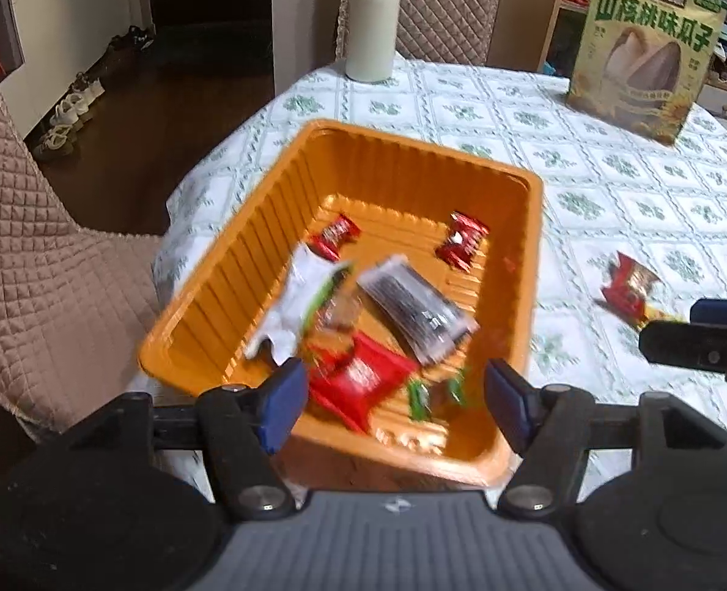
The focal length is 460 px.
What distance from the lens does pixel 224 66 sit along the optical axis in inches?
84.79

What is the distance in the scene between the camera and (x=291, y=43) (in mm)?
1334

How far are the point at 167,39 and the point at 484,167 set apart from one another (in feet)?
9.589

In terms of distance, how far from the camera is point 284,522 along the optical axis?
59 mm

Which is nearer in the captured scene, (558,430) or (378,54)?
(558,430)

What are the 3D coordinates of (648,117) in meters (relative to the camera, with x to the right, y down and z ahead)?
(0.413, -0.253, 0.532)

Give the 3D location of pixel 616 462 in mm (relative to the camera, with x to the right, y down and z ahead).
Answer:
(174, 122, 270)

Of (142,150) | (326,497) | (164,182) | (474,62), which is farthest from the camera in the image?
(142,150)

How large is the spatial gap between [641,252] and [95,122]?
2.274 m

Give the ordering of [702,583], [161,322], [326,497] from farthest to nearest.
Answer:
[161,322] → [326,497] → [702,583]

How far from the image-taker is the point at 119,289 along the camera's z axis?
0.743 m

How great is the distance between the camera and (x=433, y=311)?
1.048 feet

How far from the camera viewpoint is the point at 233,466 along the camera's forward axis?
7.2cm

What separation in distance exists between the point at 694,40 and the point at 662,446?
62.8 centimetres

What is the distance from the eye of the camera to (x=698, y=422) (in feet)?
0.233

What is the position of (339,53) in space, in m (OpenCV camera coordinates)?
(-0.076, -0.657, 1.124)

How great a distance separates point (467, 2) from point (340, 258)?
103.2 cm

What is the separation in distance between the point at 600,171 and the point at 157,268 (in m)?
0.510

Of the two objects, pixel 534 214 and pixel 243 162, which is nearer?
pixel 534 214

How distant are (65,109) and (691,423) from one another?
2.422 meters

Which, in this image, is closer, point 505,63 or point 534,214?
point 534,214

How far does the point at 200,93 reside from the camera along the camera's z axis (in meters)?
1.967

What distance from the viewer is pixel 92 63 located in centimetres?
200.0
